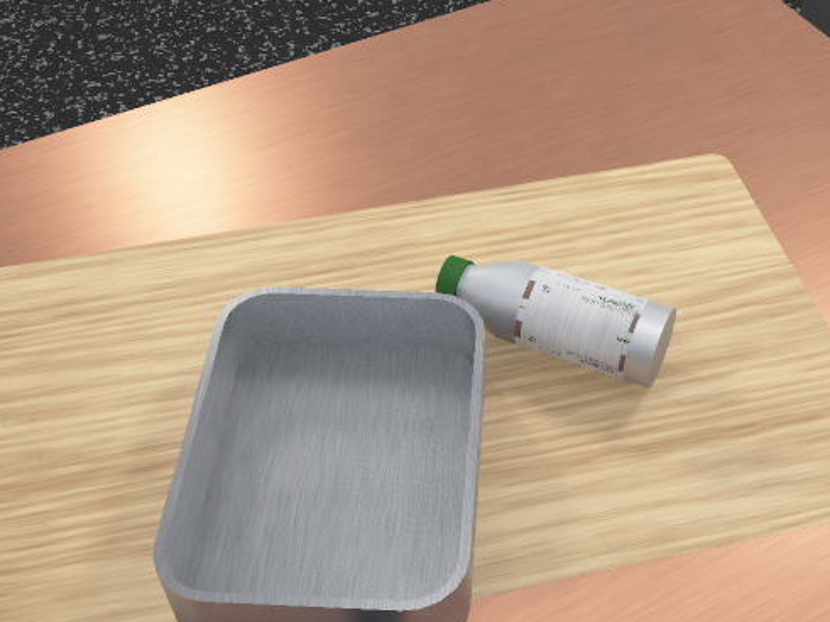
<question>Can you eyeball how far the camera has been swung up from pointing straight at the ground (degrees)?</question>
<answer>44</answer>
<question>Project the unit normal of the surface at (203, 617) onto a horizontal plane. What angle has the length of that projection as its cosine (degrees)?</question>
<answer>0</answer>
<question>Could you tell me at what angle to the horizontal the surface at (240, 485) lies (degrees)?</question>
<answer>0</answer>
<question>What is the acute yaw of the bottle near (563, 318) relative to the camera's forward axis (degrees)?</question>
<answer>61</answer>
